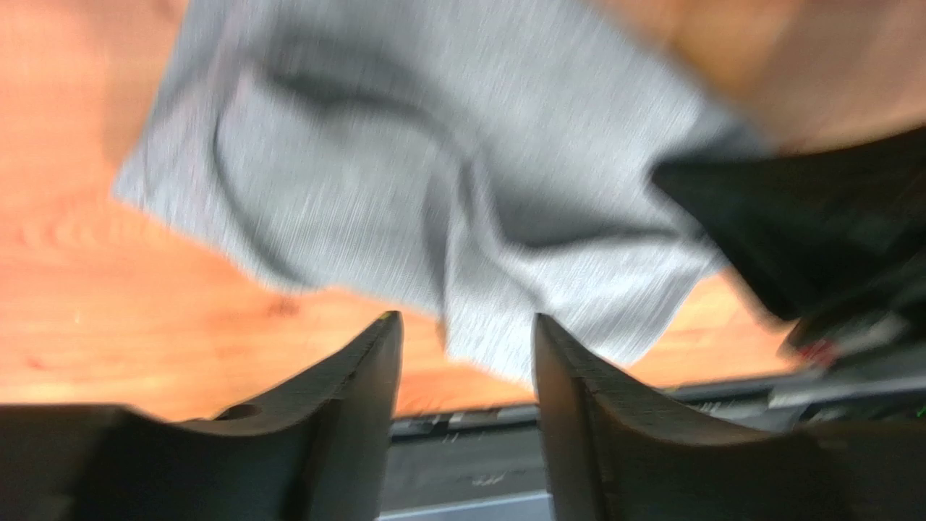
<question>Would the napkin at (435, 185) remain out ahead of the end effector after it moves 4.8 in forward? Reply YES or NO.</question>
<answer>NO</answer>
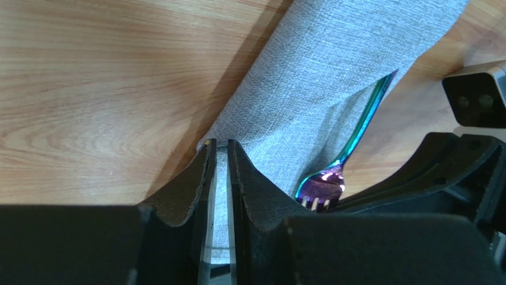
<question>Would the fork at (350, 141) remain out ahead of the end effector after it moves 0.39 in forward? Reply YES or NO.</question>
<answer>YES</answer>
